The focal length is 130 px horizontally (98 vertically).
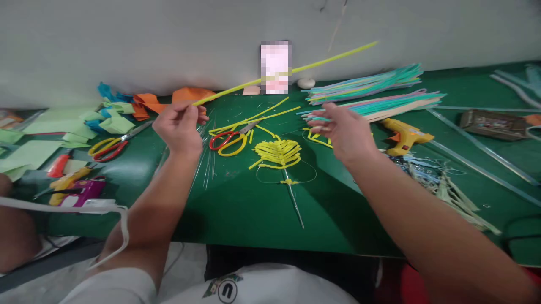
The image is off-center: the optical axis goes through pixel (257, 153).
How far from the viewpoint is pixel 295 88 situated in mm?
446

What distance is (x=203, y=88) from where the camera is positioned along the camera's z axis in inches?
19.33

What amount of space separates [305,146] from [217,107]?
0.34 meters

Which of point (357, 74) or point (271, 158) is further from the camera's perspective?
point (357, 74)

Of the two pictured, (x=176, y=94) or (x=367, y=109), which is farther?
(x=176, y=94)

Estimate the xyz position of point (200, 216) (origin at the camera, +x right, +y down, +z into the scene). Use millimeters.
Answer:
(-129, 189, 298)

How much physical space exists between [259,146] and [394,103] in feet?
1.19

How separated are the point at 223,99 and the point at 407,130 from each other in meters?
0.54

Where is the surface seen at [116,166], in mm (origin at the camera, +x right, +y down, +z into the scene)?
(-434, 53, 406)

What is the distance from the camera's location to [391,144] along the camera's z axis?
1.041 feet

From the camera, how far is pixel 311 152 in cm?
32.7

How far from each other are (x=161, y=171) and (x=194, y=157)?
0.06m

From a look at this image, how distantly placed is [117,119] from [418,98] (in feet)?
2.84

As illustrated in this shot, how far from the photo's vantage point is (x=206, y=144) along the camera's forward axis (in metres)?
0.39

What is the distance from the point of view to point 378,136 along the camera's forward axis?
0.33 metres

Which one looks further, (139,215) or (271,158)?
(271,158)

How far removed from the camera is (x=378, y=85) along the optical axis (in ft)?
1.21

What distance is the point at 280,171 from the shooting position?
31.3cm

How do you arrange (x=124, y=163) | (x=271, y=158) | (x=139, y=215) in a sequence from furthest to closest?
1. (x=124, y=163)
2. (x=271, y=158)
3. (x=139, y=215)

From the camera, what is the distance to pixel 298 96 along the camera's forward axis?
430mm

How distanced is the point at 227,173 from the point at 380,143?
1.280 ft

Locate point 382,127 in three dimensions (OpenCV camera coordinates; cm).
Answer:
(32.3, -9.0, 34.5)

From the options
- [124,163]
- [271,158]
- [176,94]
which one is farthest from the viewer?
[176,94]
